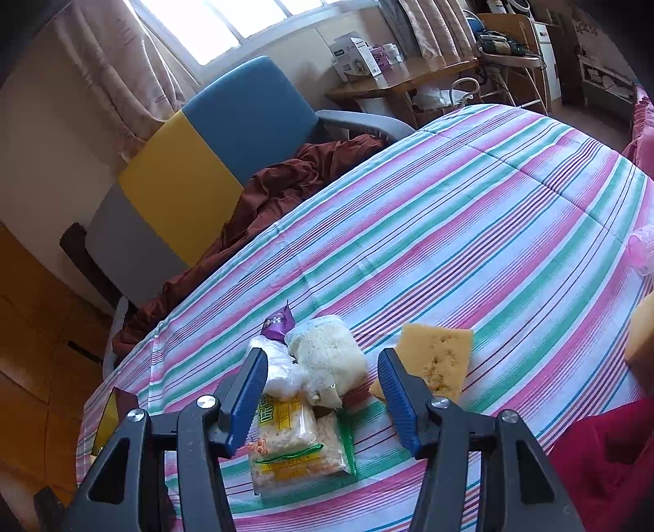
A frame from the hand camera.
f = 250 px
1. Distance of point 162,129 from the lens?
About 26.3in
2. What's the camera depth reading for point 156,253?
About 34.1in
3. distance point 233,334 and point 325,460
About 8.5in
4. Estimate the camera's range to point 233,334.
About 12.7in
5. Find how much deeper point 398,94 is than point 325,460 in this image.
About 17.1in
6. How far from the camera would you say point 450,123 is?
About 14.3in
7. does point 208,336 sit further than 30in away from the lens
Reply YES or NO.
NO
